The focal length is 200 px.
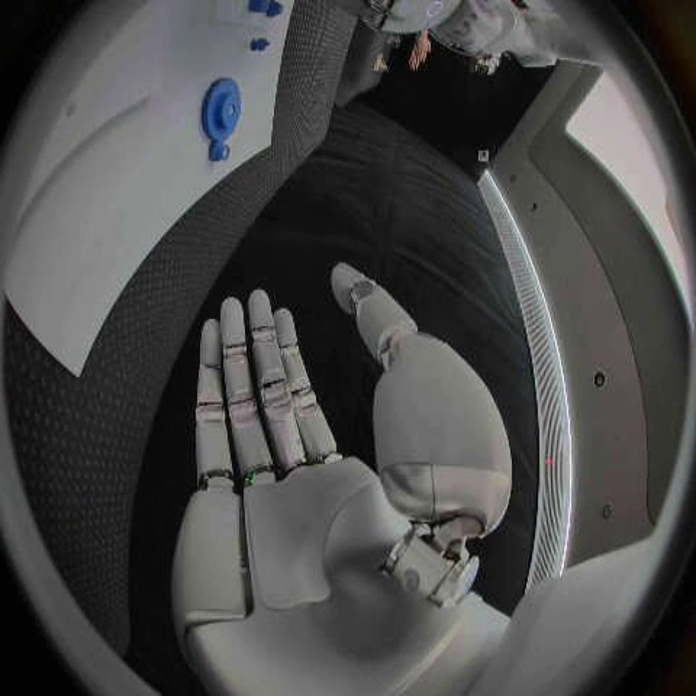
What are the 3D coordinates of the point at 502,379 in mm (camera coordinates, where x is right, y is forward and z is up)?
(987, 958, -159)

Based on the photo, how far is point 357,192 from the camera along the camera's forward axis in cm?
103.9

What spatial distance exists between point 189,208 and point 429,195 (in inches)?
68.54

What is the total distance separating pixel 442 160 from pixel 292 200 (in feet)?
7.535

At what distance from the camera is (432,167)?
1632 millimetres

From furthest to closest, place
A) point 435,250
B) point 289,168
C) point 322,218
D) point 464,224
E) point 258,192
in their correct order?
point 464,224
point 435,250
point 322,218
point 289,168
point 258,192

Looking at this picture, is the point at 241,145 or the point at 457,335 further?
the point at 457,335

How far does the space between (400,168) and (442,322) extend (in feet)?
3.895

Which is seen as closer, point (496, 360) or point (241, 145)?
point (241, 145)

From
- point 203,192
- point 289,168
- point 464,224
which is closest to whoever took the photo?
point 203,192

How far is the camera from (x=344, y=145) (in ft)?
3.950

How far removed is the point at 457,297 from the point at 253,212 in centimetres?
109.9

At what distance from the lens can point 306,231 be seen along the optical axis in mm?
772

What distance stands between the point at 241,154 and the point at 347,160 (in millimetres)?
1256

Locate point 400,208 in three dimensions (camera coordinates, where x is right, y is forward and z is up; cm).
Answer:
(38.2, 112.6, 73.5)

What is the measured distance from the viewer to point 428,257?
104.7 cm

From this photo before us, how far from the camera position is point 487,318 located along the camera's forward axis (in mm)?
1077

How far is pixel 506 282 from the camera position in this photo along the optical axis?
138.5cm

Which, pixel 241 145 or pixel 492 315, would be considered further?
pixel 492 315

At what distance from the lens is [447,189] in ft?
5.068

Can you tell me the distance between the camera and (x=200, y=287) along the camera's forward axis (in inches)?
10.04

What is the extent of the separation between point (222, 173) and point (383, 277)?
30.56 inches

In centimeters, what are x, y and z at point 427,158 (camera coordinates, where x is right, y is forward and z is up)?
(94.7, 167.8, 170.0)
